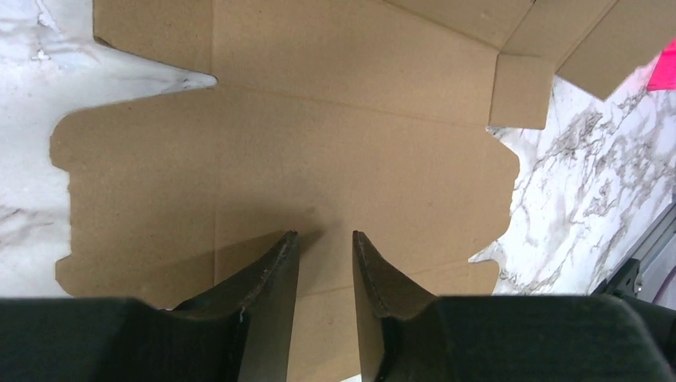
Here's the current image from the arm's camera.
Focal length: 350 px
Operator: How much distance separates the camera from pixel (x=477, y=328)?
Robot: The camera is 3.3cm from pixel (x=477, y=328).
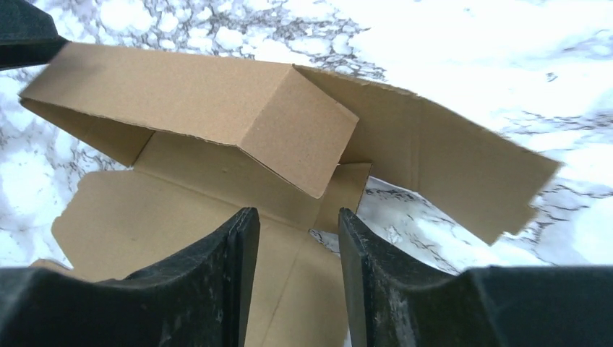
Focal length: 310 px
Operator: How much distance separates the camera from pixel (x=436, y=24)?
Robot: The camera is 24.2cm from pixel (x=436, y=24).
